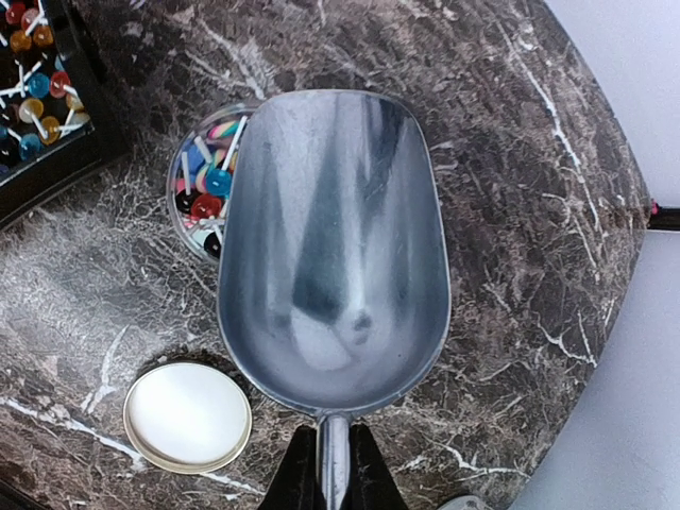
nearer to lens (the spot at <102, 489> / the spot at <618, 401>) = the spot at <102, 489>
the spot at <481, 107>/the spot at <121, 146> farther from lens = the spot at <481, 107>
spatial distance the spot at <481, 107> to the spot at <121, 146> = 277 mm
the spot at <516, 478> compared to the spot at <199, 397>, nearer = the spot at <199, 397>
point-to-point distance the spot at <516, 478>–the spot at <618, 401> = 179 mm
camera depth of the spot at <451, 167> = 272 mm
